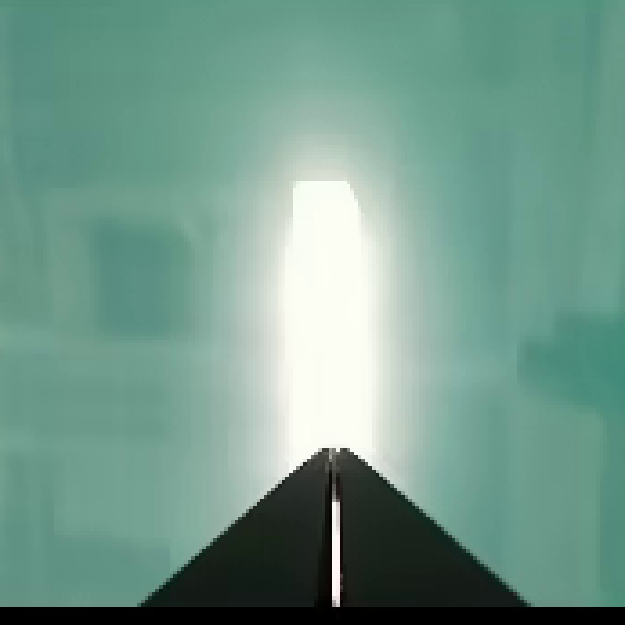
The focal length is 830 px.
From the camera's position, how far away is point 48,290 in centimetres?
39.3

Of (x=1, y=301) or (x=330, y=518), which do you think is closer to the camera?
(x=330, y=518)

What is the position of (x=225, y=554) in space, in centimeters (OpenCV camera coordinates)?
(-1.2, 3.4, 11.6)

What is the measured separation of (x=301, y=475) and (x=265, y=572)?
40mm

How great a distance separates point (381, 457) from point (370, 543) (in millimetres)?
230

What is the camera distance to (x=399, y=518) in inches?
5.06

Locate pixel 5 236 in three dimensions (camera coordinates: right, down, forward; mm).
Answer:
(-147, -36, 395)

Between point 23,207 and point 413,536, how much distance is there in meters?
0.321

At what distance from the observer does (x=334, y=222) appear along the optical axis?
34.6 cm

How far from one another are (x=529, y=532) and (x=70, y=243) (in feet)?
0.789

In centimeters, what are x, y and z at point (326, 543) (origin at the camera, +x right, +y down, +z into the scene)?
(0.2, 4.0, 14.0)

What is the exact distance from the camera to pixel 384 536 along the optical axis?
0.121 m

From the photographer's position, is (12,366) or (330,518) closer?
(330,518)

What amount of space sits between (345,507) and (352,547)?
0.010 m

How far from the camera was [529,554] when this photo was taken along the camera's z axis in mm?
330

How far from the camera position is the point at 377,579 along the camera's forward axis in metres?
0.110

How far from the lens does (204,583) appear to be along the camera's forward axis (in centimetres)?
10.7

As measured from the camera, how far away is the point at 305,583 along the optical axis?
119 mm

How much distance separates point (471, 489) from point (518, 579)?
1.57 inches

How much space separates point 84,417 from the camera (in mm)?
395
